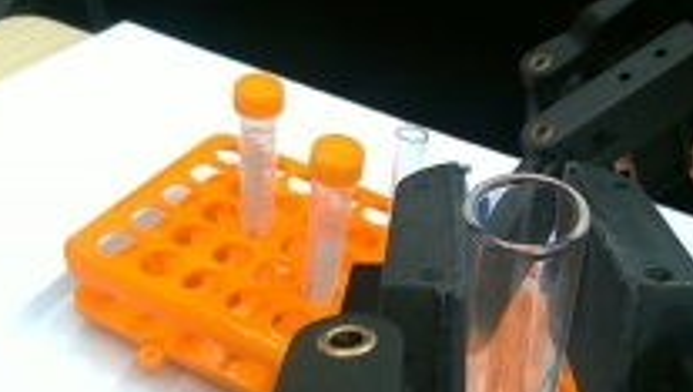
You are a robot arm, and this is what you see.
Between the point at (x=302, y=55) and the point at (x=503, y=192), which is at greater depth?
the point at (x=302, y=55)
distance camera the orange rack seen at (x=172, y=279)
32.9 centimeters
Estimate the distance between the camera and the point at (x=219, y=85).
55.5 centimeters
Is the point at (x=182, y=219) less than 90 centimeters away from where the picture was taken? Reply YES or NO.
YES
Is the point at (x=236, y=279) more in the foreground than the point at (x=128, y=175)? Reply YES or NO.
YES
